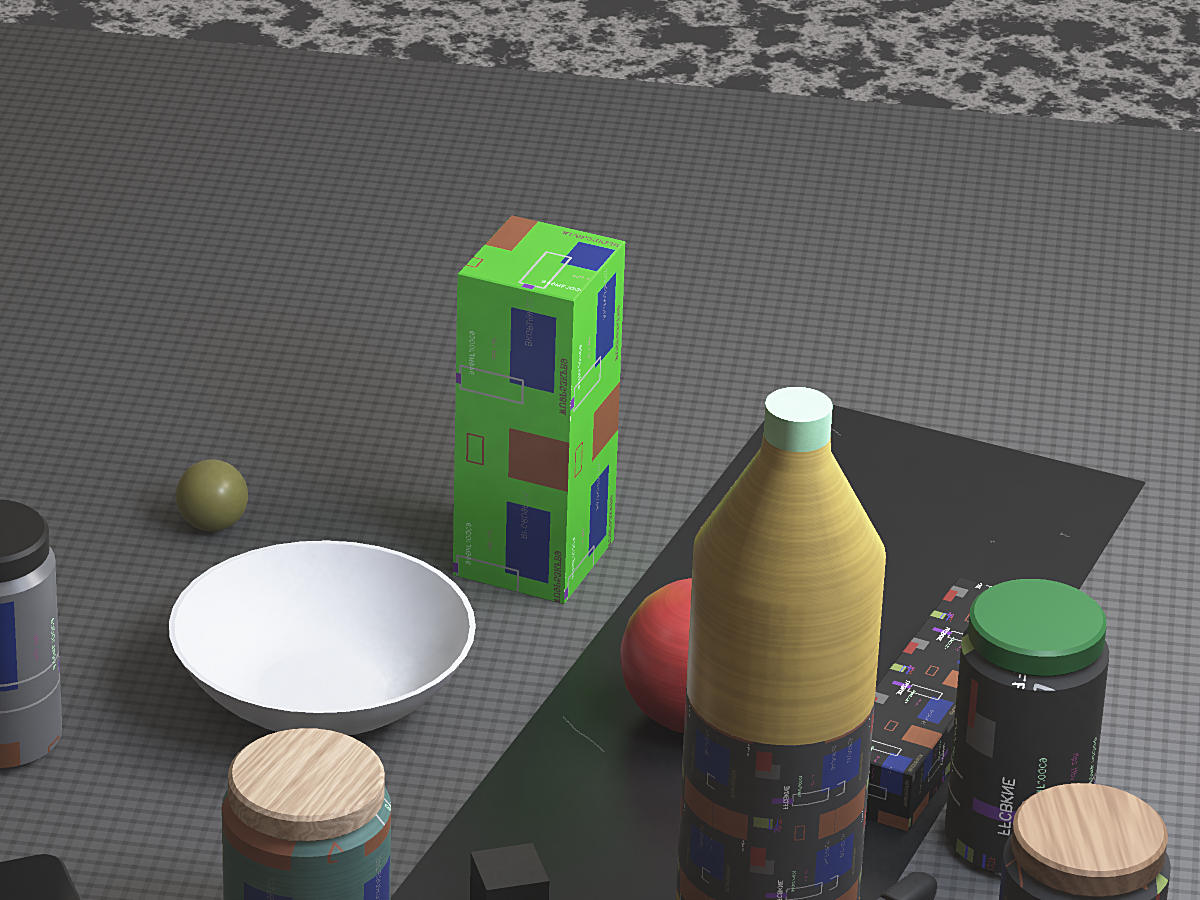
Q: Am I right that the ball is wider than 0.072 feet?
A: Yes.
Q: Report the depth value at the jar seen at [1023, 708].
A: Measured from the camera, the jar seen at [1023, 708] is 7.0 feet away.
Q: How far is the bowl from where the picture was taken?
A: The z-distance from the camera to the bowl is 7.7 feet.
